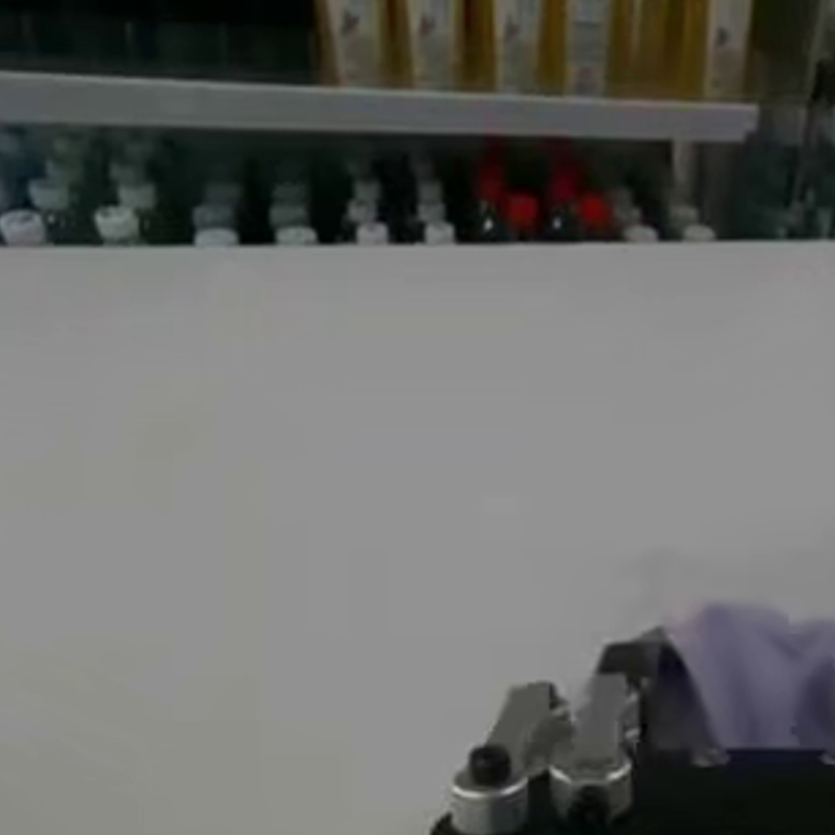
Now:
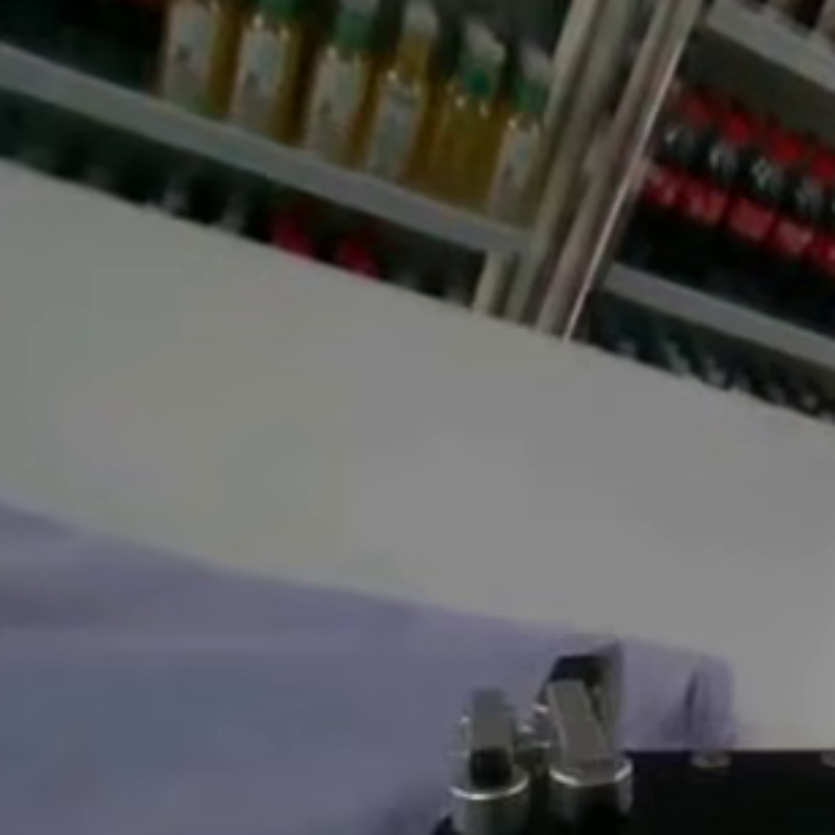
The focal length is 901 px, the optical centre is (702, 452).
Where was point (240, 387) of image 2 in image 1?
out of view
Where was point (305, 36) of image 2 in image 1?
out of view
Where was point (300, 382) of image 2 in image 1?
out of view
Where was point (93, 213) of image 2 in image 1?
[506, 292]
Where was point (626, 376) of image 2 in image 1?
out of view
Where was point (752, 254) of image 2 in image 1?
out of view
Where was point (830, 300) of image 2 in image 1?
out of view
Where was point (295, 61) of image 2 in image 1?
out of view
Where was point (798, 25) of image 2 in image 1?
out of view
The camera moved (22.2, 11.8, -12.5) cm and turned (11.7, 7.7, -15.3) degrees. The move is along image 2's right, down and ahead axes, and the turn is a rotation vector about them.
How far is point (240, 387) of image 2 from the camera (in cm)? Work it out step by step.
In image 1: out of view, so can't triangulate
Depth ≈ 42.5 cm
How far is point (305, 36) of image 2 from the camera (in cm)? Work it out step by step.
In image 1: out of view, so can't triangulate
Depth ≈ 101.1 cm
